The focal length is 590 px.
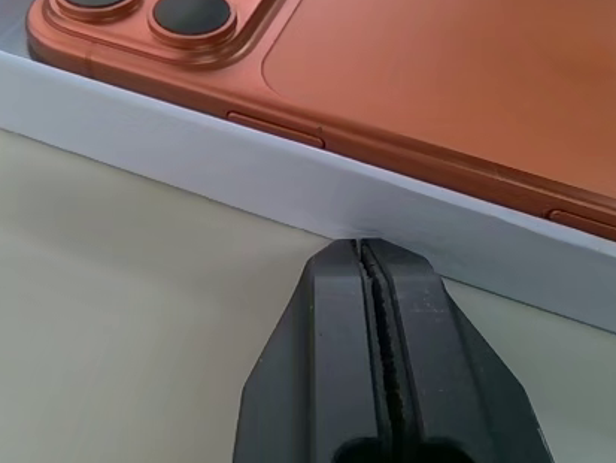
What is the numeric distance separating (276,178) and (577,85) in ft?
0.18

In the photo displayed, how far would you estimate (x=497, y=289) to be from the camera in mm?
99

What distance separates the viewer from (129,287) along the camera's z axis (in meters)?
0.10

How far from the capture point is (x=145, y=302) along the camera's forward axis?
96mm

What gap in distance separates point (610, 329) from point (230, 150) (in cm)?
7.0

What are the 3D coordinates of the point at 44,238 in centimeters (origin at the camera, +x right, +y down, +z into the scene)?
(-4.6, 0.1, 10.1)

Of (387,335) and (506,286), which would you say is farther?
(506,286)

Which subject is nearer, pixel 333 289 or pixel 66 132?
pixel 333 289

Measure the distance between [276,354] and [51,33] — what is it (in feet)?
0.23

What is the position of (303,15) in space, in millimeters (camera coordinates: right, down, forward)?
(-1, -40, 107)

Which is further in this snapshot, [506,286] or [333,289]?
[506,286]

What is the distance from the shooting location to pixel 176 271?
10.0 centimetres

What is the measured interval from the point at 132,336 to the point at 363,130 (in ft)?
0.16

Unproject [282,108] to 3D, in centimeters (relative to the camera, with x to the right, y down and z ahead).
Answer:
(-0.4, -1.9, 9.2)

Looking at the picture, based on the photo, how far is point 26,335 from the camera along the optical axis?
0.09 metres

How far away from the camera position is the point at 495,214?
0.08 meters

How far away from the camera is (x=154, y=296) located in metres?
0.10

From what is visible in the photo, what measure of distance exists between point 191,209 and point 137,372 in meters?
0.03

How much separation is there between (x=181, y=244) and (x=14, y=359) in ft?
0.10

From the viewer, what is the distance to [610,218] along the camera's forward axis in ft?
0.28

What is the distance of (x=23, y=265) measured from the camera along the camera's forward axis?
0.327 feet
